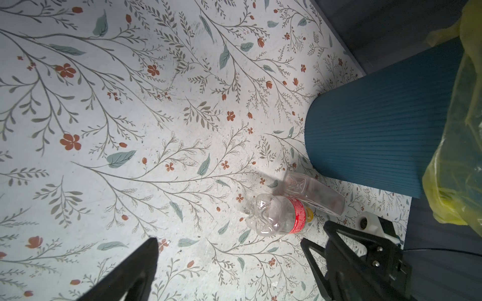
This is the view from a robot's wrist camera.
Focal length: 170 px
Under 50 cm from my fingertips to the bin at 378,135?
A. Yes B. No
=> A.
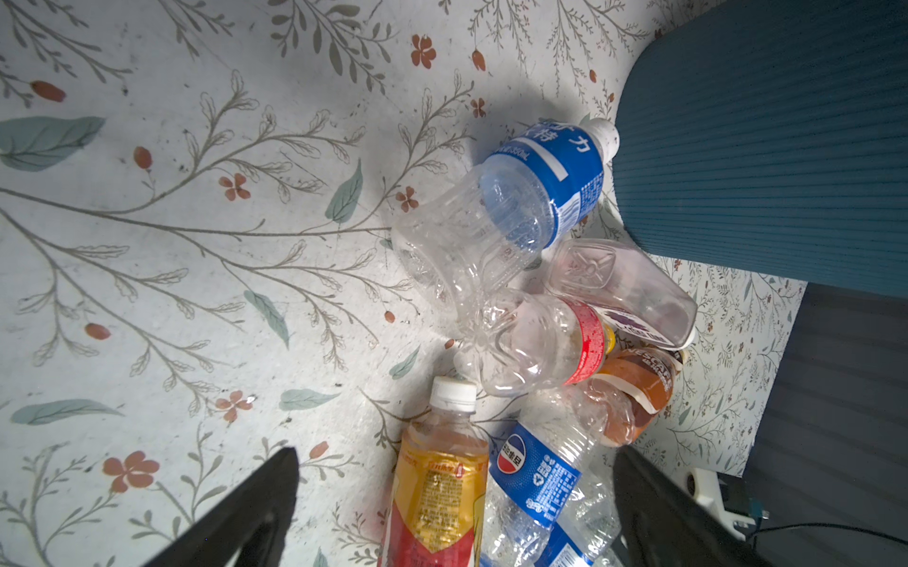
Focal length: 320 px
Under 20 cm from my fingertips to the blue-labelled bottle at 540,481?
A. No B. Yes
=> B.
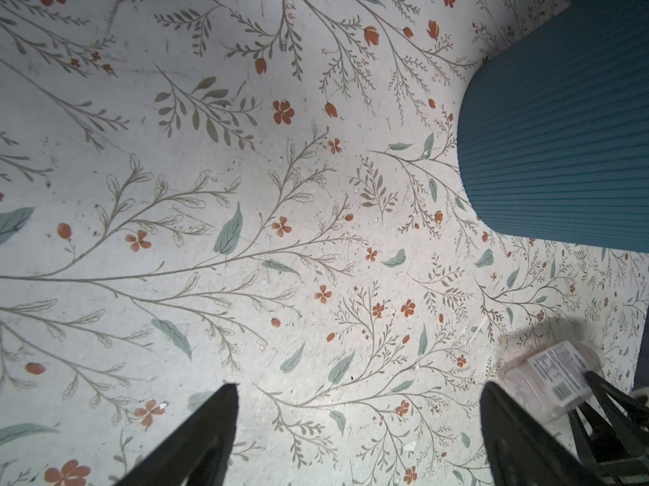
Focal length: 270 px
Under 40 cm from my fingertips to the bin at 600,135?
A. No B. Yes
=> B.
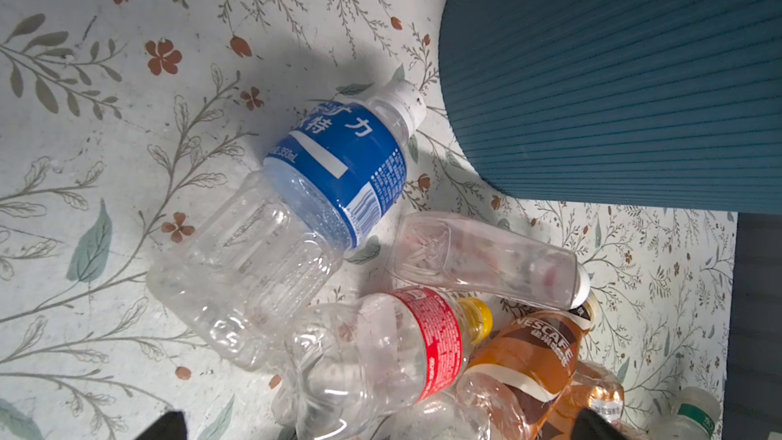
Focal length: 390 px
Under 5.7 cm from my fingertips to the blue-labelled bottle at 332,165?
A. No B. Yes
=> A.
